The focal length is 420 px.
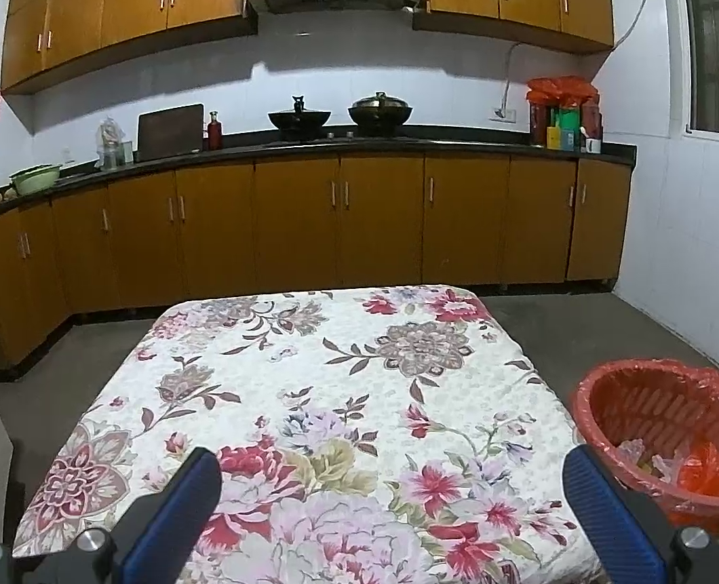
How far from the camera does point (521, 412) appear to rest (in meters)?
0.389

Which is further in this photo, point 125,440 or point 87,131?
point 87,131

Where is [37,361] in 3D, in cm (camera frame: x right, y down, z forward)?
(-156.1, 27.4, 154.4)

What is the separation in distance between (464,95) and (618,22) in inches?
42.50

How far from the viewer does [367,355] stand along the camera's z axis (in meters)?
0.522

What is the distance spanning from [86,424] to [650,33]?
2572 millimetres

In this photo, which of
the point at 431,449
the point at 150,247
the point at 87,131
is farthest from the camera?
the point at 87,131

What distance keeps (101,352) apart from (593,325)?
2.258 metres

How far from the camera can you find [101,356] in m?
1.573

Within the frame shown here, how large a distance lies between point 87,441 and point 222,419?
0.160 m

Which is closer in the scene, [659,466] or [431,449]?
[431,449]

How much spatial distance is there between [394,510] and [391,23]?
2.452 m

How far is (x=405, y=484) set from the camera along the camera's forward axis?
31.3 cm

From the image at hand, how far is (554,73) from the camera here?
2159 mm

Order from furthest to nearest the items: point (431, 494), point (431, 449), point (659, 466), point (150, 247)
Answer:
point (150, 247) > point (659, 466) > point (431, 449) > point (431, 494)

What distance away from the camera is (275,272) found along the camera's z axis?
6.255ft

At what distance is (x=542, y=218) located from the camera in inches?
75.27

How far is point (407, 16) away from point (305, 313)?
2.160m

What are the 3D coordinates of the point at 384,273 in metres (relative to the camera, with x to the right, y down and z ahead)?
(0.118, -0.087, 1.957)

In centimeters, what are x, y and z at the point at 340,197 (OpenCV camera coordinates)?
(-8.6, -41.9, 182.1)

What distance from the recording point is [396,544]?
25.6 cm

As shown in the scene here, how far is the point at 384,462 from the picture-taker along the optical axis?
339mm

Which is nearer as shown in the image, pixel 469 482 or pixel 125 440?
pixel 469 482
